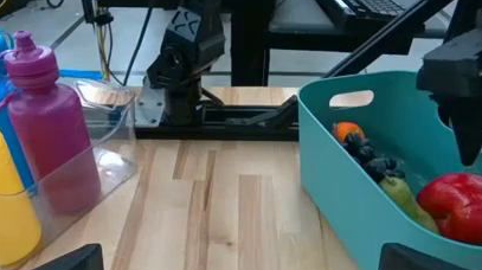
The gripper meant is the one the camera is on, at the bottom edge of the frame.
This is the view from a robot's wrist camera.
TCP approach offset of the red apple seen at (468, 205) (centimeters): 23.9
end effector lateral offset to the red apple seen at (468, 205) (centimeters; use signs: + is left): -23.5
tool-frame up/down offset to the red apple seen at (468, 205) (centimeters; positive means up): -8.1
